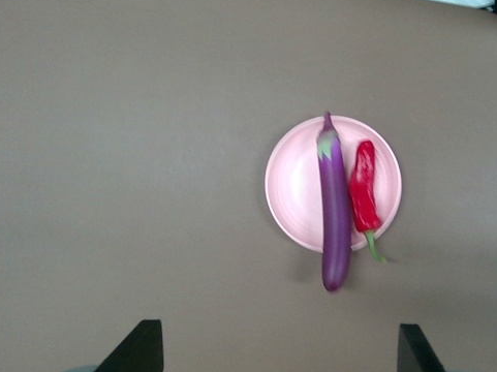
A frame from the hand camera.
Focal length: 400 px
In the gripper's frame, what is the left/right and up/down move toward the red chili pepper at pixel (361, 185)? Tell me briefly. About 0.087 metres to the right and 0.041 metres up.
In the gripper's frame, what is the left/right and up/down move toward the long purple eggplant? Tell me briefly. About 0.052 metres to the right and 0.023 metres up.
if the hand moves 0.7 metres straight ahead, does it still fall short of the long purple eggplant nope
Estimate how much forward motion is left before the fingertips draw level with the red chili pepper at pixel (361, 185). Answer in a sentence. That'd be 0.408 metres.
